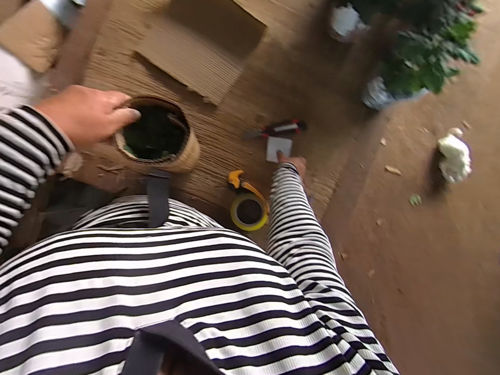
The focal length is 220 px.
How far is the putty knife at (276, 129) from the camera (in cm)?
66.9
